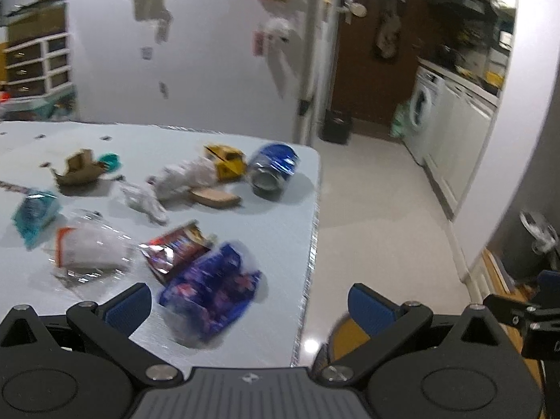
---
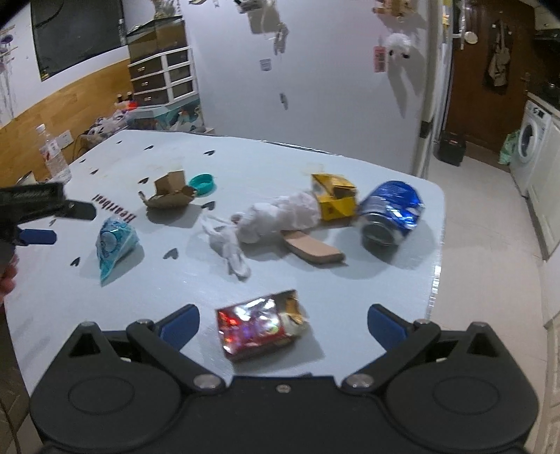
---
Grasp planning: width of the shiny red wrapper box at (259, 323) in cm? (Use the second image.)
5.7 centimetres
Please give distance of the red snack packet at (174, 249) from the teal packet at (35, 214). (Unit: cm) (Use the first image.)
25.1 centimetres
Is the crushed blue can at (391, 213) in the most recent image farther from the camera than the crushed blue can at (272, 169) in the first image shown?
No
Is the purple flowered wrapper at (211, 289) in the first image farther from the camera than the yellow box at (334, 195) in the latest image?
No
